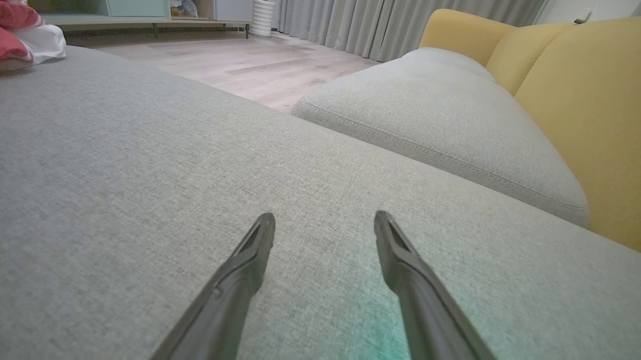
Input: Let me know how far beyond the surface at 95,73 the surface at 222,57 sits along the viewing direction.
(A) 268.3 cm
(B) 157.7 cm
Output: B
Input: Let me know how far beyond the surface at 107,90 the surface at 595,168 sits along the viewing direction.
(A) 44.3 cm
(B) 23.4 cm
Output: B
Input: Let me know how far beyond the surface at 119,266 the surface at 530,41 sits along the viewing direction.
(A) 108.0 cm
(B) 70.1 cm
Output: A
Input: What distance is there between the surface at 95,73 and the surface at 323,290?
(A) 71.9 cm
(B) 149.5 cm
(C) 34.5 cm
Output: C
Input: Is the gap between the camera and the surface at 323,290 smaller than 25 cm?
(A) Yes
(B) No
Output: A
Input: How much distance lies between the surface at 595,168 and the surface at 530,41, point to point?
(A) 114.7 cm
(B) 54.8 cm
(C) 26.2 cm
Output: A
